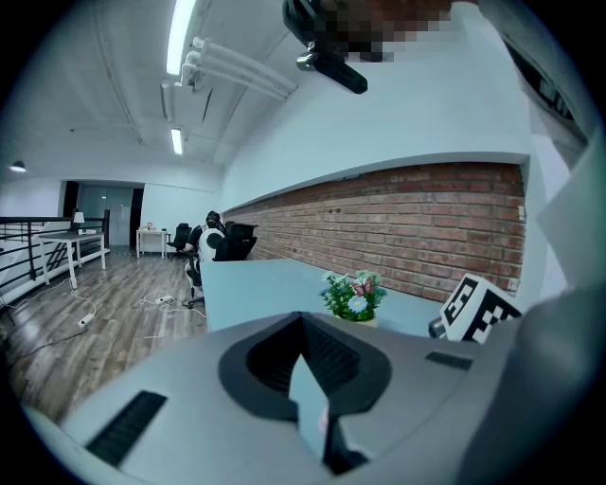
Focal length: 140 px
Of the spot at (244, 312) and the spot at (254, 252), the one sitting further away is the spot at (254, 252).
The depth offset of the spot at (216, 265) relative to the spot at (389, 170) is 15.9cm.
Taking depth into account, the spot at (389, 170) and the spot at (216, 265) are 124.7cm apart.
The estimated distance from the spot at (296, 277) to the spot at (402, 244) is 62.1cm.
